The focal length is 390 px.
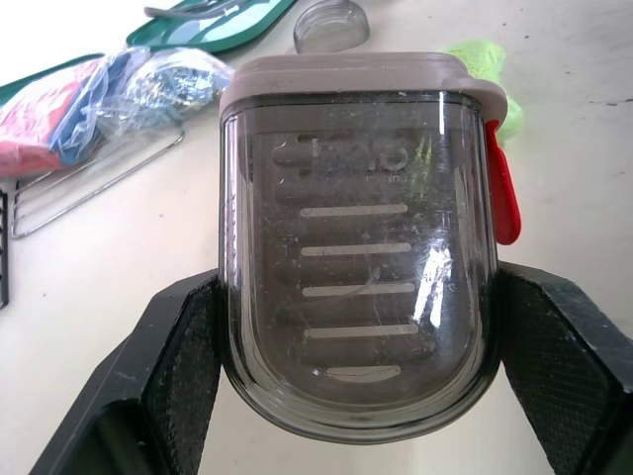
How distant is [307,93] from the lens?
0.091 metres

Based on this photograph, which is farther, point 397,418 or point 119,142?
point 119,142

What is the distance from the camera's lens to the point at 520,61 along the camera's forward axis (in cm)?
24.8

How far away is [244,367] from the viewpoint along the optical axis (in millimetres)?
85

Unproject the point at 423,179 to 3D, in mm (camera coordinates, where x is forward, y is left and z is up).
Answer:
(89, -24, 13)

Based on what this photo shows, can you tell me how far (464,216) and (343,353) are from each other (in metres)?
0.041

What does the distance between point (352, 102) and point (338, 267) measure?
0.039m

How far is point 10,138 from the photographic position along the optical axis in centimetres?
35.4

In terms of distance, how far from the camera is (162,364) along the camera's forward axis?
0.198ft

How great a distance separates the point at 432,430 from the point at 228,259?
2.32 inches

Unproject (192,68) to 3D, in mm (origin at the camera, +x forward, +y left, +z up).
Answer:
(329, 108, 144)

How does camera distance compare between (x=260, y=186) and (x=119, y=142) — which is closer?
(x=260, y=186)

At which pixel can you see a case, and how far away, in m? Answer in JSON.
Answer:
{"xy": [332, 25], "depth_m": 0.331}

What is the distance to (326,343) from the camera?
0.084 m

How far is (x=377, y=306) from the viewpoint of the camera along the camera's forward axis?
0.085m

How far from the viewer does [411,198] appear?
0.292 feet

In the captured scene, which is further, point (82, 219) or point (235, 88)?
point (82, 219)

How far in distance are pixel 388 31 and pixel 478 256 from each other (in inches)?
12.04
